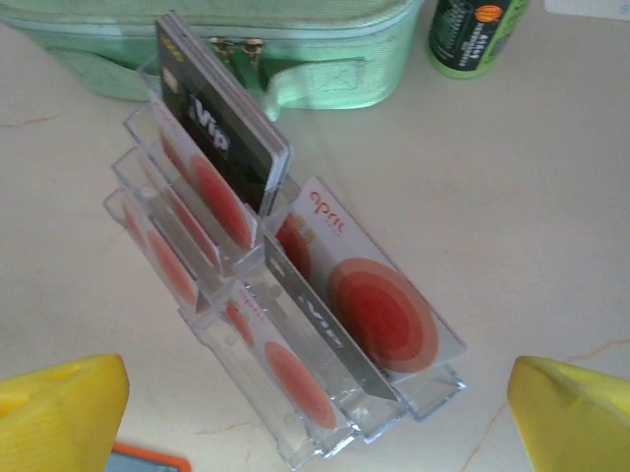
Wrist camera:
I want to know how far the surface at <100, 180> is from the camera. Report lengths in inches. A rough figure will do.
11 in
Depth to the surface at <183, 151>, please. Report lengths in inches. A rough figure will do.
8 in
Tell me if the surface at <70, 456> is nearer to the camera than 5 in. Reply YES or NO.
YES
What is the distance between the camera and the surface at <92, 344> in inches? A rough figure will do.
10 in
